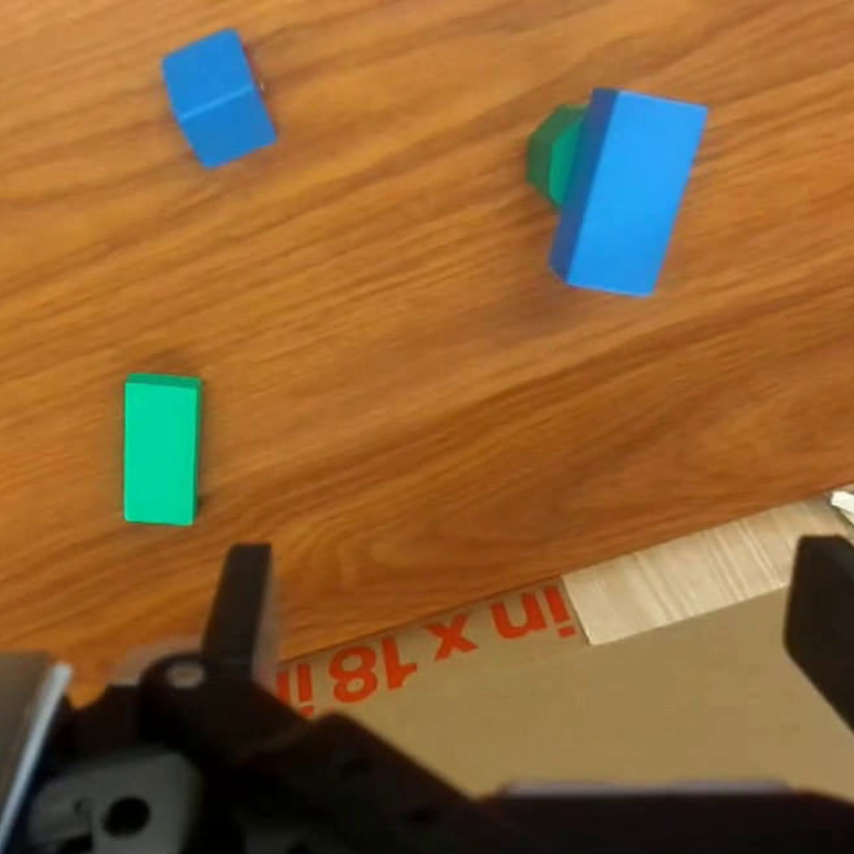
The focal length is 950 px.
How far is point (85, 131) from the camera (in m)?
0.348
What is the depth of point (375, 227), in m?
0.364
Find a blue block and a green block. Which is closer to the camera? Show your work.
Blue block: at (632, 195), depth ≈ 28.9 cm
Green block: at (553, 157), depth ≈ 32.0 cm
Depths: 28.9 < 32.0
Closer: blue block
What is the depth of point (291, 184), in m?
0.357
